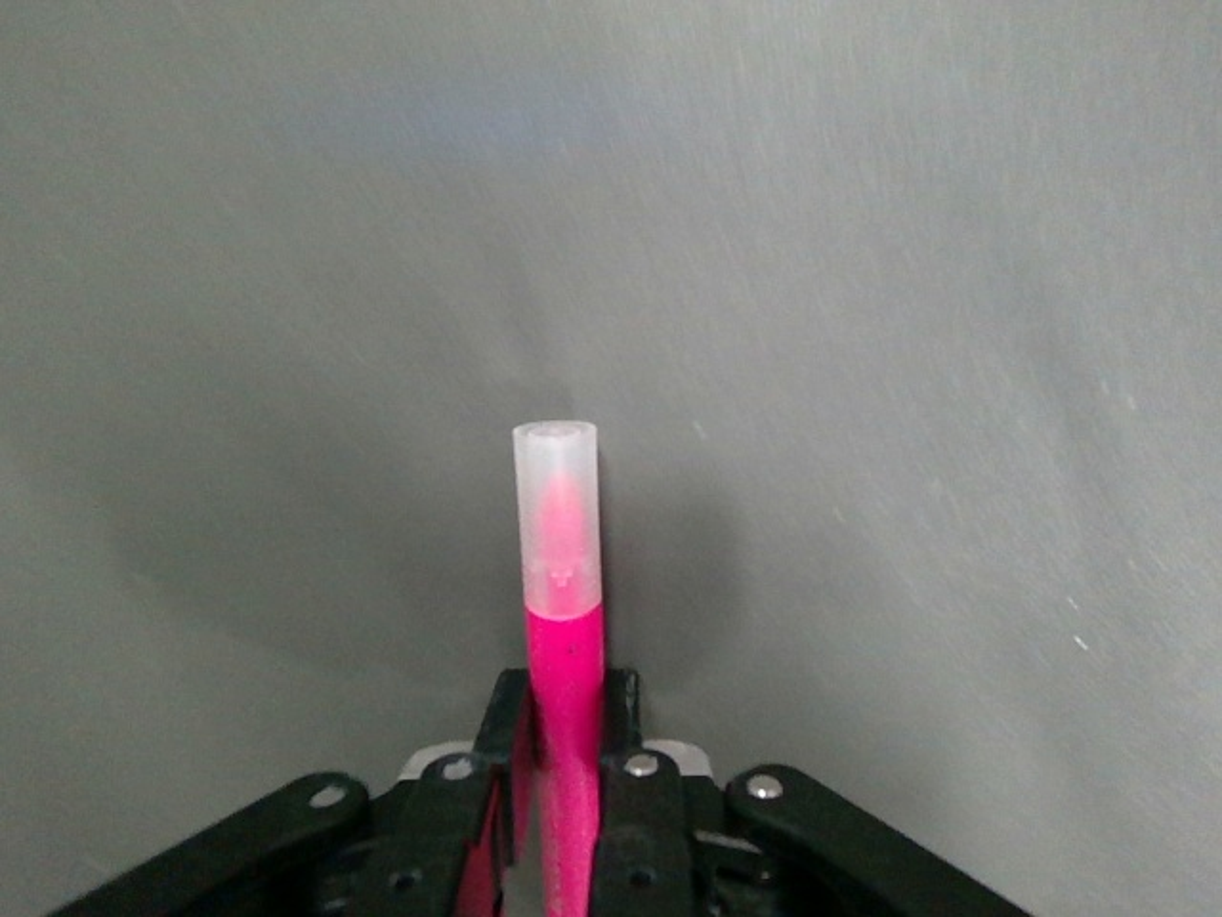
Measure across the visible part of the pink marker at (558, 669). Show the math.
Real size ~ 1.4 cm
Edge pixels: (529, 671), (601, 667)
Size in the image = sqrt((601 - 529)**2 + (671 - 667)**2) = 72 px
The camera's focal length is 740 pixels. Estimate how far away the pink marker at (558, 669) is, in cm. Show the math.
Distance from the camera = focal length * real size / size in the image = 740 * 1.4 / 72 = 14.4 cm
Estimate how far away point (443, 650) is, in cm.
16.6
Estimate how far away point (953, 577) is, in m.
0.150
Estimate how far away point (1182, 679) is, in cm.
14.9
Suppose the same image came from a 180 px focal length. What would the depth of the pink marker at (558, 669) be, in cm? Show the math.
Distance from the camera = focal length * real size / size in the image = 180 * 1.4 / 72 = 3.5 cm
